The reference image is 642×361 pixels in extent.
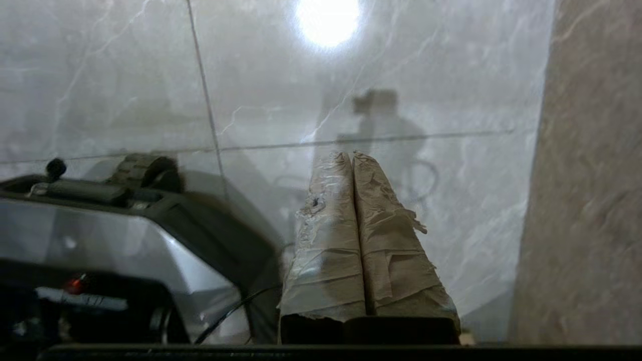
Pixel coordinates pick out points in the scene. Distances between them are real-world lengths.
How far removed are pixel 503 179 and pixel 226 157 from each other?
51.5cm

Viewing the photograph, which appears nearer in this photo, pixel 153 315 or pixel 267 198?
pixel 153 315

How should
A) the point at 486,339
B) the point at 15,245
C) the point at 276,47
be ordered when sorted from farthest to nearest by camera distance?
the point at 486,339
the point at 276,47
the point at 15,245

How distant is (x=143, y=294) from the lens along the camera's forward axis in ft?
1.384

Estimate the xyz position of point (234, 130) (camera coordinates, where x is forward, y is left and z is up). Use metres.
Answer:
(0.588, 0.160, 0.091)

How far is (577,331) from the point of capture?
488 millimetres

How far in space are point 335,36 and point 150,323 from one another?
507mm

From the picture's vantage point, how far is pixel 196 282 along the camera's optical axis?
16.32 inches

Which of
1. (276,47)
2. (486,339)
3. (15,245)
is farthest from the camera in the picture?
(486,339)

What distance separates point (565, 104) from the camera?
1.545 feet

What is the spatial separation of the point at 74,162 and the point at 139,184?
264mm

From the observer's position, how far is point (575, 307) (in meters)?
0.487

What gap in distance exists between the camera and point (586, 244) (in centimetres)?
45.1

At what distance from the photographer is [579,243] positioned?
0.465 meters

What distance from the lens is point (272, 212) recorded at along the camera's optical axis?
2.119ft

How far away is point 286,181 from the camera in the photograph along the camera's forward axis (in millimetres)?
618

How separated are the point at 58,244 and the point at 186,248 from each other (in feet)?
0.542

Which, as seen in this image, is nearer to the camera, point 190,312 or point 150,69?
point 190,312

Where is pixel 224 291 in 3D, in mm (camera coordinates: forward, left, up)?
(421, 128, -145)

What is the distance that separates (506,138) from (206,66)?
53.3cm

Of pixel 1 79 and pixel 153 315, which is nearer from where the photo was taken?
pixel 153 315

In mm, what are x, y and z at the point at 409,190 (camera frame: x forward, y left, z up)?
(604, -163, -19)

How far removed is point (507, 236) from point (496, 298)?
155mm
